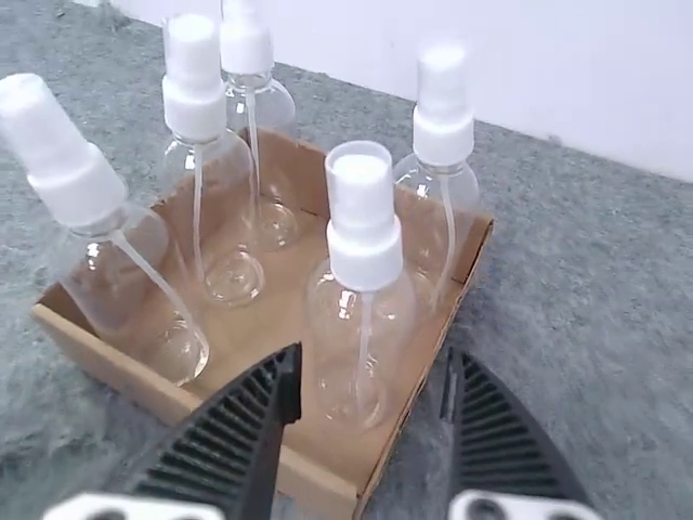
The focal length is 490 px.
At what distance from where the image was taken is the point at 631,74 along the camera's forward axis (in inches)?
13.37

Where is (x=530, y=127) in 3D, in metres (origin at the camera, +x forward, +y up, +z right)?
(0.394, 0.107, 0.139)

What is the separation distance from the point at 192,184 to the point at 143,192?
0.416 feet

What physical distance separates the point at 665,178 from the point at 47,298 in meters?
0.415

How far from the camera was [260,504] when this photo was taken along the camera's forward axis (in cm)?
8.9

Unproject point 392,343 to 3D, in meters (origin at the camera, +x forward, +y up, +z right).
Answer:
(0.186, -0.032, 0.014)

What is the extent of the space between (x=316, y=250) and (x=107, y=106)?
0.214 meters

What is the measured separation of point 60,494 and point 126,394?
1.82 inches

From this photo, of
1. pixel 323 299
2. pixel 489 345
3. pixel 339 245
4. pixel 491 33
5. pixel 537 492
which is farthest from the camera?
pixel 491 33

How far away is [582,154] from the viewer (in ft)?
1.274

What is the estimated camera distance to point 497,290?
0.964ft

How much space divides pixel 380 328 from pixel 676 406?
18.8 cm

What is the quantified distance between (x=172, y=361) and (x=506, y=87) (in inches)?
12.18

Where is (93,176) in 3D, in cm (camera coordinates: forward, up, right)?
(14.8, 2.6, -8.0)

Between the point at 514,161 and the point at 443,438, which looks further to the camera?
the point at 514,161

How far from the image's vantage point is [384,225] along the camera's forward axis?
142 mm

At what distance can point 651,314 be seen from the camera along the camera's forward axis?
0.294 meters

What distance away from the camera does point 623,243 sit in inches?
12.99

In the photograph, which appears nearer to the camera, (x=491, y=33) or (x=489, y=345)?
(x=489, y=345)

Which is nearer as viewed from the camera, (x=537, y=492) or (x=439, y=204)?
(x=537, y=492)

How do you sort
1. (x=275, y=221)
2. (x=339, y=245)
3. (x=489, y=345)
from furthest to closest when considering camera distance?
(x=275, y=221)
(x=489, y=345)
(x=339, y=245)

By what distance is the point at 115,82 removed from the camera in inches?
15.50

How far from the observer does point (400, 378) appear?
25.0 centimetres
